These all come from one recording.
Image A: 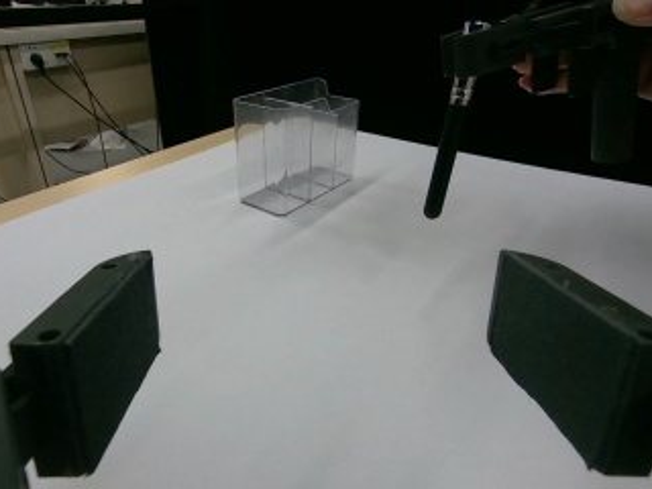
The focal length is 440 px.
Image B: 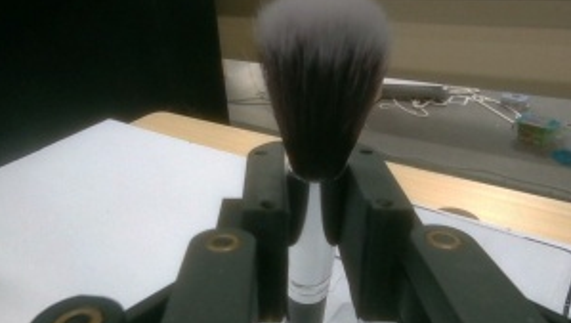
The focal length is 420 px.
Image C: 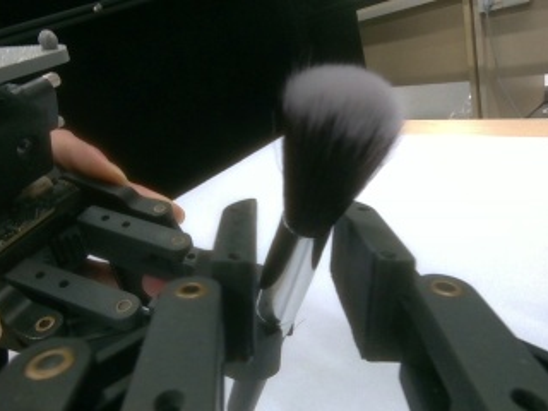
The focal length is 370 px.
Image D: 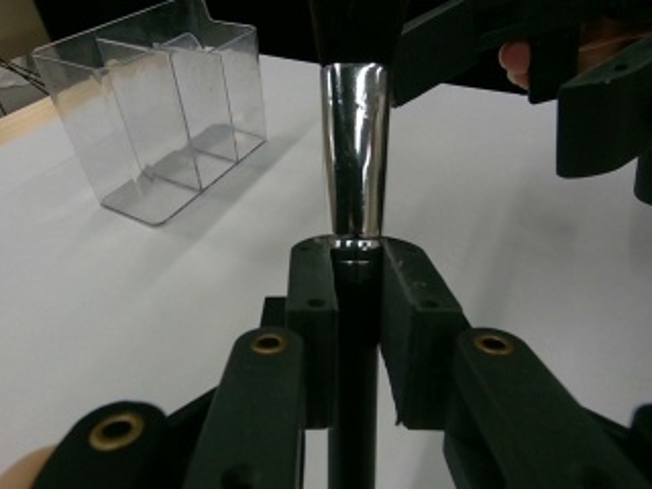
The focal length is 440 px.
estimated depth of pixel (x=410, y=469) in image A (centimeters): 21
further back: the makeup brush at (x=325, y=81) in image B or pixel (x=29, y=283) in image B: pixel (x=29, y=283) in image B
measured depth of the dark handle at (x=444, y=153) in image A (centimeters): 28
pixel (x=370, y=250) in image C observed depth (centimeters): 8
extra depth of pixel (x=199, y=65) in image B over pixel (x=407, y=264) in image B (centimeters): 140
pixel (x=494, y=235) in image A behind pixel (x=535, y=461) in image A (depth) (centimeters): 19
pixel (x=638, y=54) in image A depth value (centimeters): 28
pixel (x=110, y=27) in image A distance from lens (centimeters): 149
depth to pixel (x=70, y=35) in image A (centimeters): 141
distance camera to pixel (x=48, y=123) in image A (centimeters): 148
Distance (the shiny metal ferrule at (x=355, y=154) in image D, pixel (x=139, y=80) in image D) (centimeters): 19
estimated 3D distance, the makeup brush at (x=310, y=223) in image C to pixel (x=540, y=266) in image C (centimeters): 23
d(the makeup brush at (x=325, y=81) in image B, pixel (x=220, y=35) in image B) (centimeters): 194
